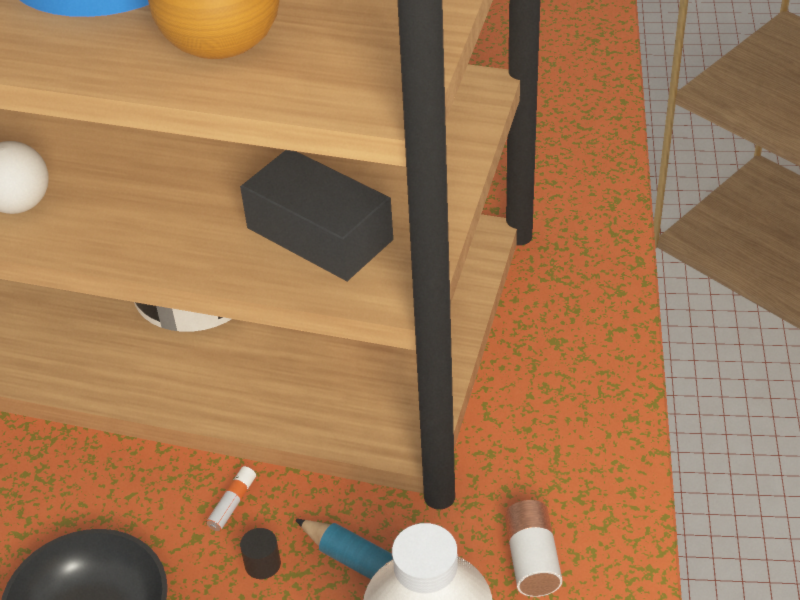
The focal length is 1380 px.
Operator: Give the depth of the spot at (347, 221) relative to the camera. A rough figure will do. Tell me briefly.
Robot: Approximately 759 mm.
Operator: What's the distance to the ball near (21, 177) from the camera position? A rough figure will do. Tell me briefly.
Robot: I'd estimate 798 mm.
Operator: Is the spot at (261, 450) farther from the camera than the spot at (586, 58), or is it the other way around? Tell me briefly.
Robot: That would be the spot at (586, 58).
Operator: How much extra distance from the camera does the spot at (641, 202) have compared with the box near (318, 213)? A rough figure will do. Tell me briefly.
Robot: 263 mm.
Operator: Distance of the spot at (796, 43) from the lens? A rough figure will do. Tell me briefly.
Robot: Depth: 2127 mm.
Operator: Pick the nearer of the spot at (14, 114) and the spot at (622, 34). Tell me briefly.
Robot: The spot at (14, 114) is closest.
